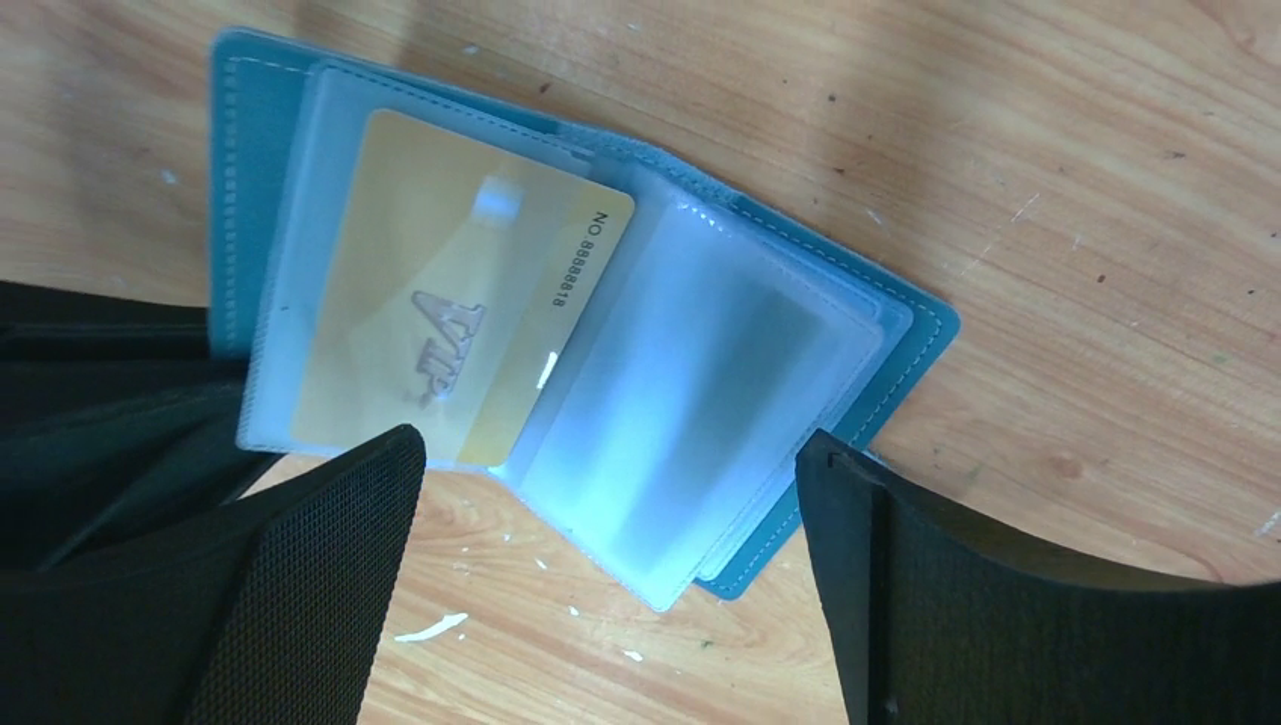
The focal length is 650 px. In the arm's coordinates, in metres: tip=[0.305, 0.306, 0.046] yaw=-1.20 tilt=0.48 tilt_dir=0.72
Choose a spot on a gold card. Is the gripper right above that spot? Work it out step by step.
Gold card: pixel (478, 237)
Where the gripper would land: (613, 430)
Error right in the picture ≈ -0.025 m
Error up in the picture ≈ 0.048 m
Picture right, in the arm's axes = (cos(yaw), sin(yaw)) = (cos(-1.20), sin(-1.20)) = (0.362, -0.932)
Picture up, in the arm's axes = (-sin(yaw), cos(yaw)) = (0.932, 0.362)
Move = error right * picture right + error up * picture up = -0.025 * (0.362, -0.932) + 0.048 * (0.932, 0.362) = (0.036, 0.041) m
Target = tip + move = (0.305, 0.306) + (0.036, 0.041) = (0.341, 0.347) m
Distance to move = sqrt(0.036^2 + 0.041^2) = 0.055 m
Lined up (within 0.02 m)? 0.055 >= 0.02, so no
